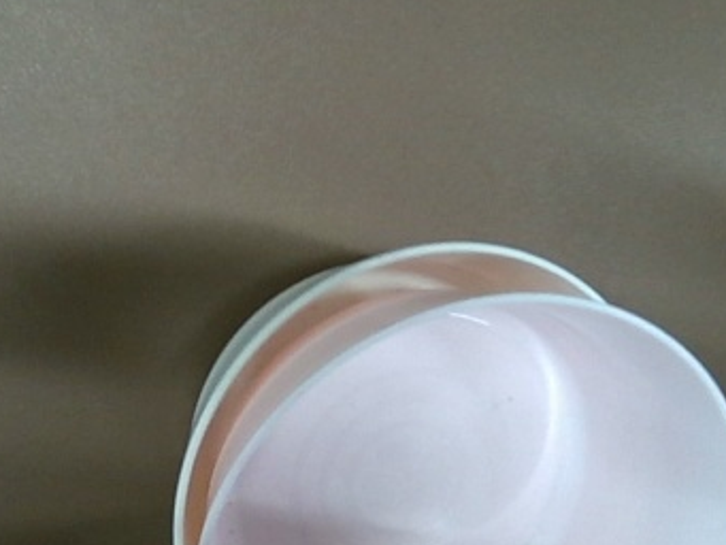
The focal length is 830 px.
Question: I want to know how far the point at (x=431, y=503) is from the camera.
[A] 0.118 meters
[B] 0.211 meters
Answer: [B] 0.211 meters

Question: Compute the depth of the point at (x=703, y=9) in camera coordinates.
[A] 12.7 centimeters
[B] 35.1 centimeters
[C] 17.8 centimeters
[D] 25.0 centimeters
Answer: [D] 25.0 centimeters

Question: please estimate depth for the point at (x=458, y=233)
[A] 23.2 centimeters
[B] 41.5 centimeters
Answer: [A] 23.2 centimeters

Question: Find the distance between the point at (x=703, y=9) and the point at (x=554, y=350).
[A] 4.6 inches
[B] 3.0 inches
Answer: [A] 4.6 inches

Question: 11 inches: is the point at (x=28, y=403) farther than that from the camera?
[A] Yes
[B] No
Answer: [B] No

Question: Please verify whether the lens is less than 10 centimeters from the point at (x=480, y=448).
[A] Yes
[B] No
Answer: [B] No

